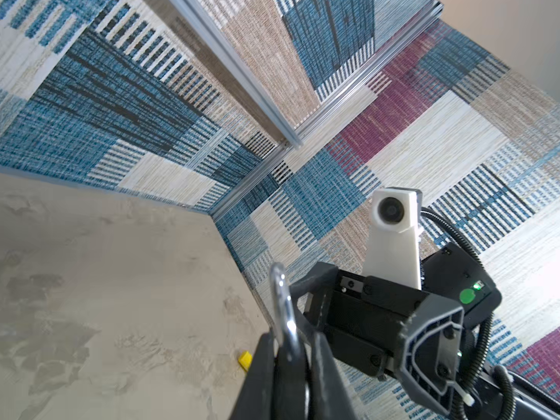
The spot at pixel [229, 208] has a depth from the camera of 928 millimetres.
In the real scene, the spot at pixel [422, 104] and the spot at pixel [136, 171] are separated by 784 millimetres, point to point.
Measured from the camera, the spot at pixel [498, 386] is 257 millimetres away.
The camera is separated from the spot at pixel [303, 154] by 853 millimetres.
As the crow flies, the spot at pixel [229, 208] to the spot at pixel [413, 225] is 779 millimetres.
Looking through the camera, the spot at pixel [422, 104] is about 718 millimetres away.
